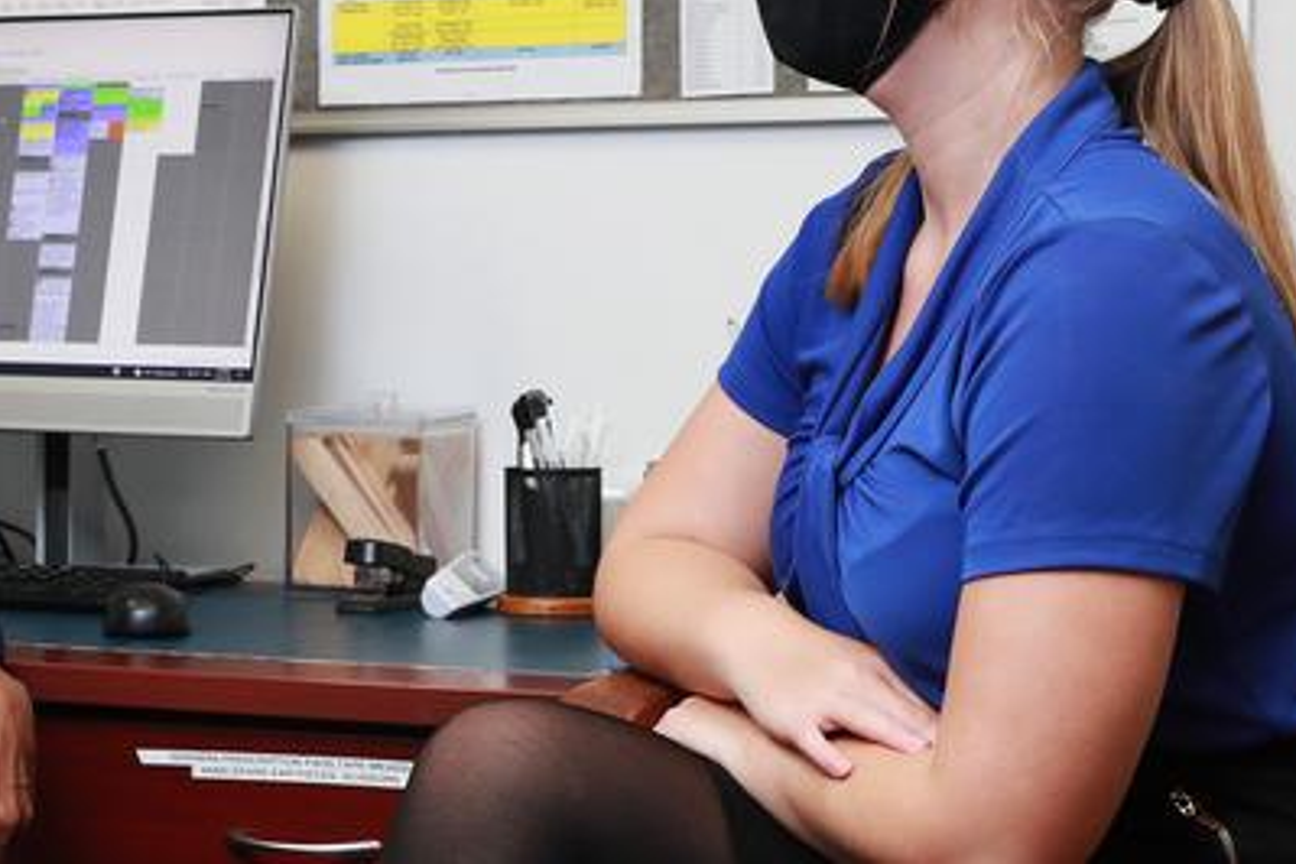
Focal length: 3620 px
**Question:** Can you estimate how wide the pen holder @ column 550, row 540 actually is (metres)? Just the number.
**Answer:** 0.080

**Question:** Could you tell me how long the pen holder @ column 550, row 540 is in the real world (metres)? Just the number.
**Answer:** 0.124

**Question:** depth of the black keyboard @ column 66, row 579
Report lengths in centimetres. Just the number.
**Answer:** 310.0

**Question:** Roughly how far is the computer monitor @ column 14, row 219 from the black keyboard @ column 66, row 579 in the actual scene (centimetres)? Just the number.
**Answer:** 33.0

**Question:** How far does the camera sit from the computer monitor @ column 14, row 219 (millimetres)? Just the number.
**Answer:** 3202

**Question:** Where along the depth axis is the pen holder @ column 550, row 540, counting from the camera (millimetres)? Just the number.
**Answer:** 3062

